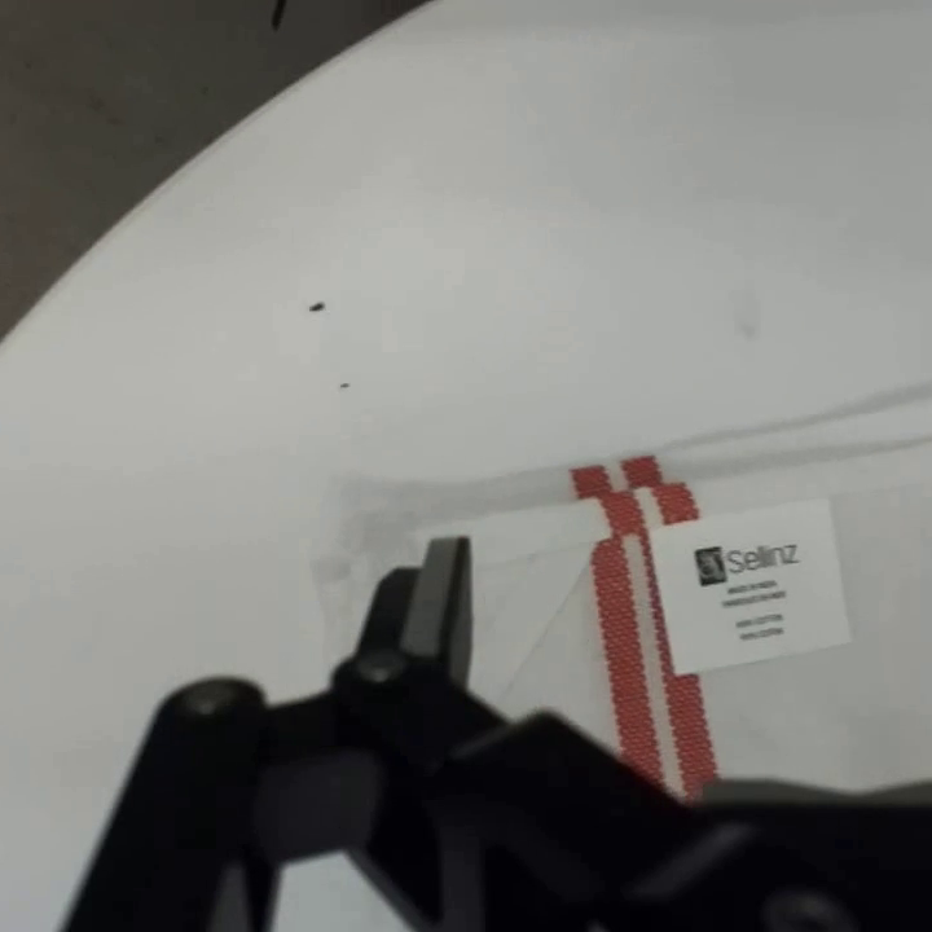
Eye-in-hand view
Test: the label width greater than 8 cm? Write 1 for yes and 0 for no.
0
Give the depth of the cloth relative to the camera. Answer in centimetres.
Roughly 26.6 cm
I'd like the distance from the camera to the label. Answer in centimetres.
Roughly 26.4 cm
